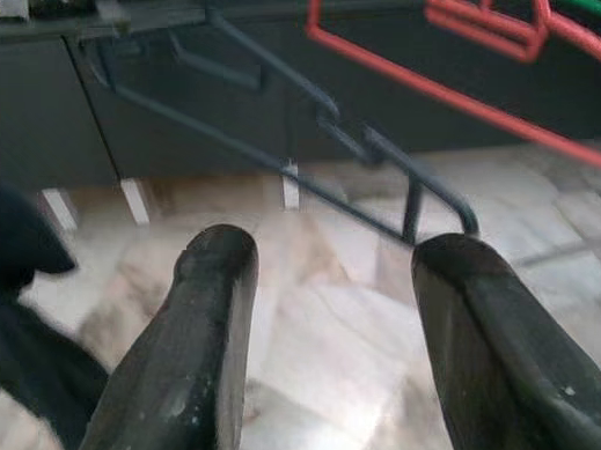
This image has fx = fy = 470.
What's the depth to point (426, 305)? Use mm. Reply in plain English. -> 97 mm or so.
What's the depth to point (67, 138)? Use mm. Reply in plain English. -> 928 mm or so.
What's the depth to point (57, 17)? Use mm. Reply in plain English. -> 824 mm or so.
